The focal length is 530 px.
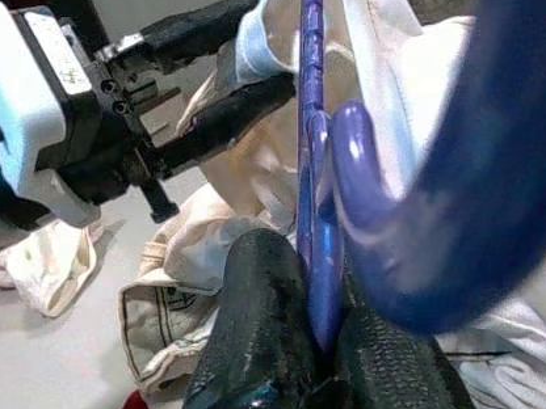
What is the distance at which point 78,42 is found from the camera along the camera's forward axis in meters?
0.187

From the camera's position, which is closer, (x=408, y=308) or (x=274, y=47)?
(x=408, y=308)

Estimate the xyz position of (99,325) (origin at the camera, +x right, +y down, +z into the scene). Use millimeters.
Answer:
(-167, 117, 505)

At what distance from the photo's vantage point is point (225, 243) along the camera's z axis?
1.016 ft

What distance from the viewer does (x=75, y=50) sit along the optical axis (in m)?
0.185

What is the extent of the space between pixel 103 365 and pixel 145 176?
286 millimetres

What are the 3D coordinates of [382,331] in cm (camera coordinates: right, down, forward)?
(1.4, 1.6, 6.6)

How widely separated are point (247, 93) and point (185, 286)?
164mm

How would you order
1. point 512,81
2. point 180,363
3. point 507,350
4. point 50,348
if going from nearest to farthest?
1. point 512,81
2. point 507,350
3. point 180,363
4. point 50,348

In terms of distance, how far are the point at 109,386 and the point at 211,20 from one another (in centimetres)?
30.4

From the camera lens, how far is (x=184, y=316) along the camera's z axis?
36.4 cm

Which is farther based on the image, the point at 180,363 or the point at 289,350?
the point at 180,363

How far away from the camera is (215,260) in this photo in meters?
0.318

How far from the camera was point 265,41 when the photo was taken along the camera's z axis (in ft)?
0.735

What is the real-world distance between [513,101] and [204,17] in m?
0.211

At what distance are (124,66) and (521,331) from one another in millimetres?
185

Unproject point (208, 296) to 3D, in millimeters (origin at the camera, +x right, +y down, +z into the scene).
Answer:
(-44, 63, 359)

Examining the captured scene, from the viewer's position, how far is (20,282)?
0.553 meters

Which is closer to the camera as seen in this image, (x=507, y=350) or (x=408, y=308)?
(x=408, y=308)

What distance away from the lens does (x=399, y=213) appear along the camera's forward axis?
0.062 metres

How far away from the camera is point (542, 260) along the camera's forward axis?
5.3 cm

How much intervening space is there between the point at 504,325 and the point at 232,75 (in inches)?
6.06

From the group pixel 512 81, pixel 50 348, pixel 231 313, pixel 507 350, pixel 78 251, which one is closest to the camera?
pixel 512 81
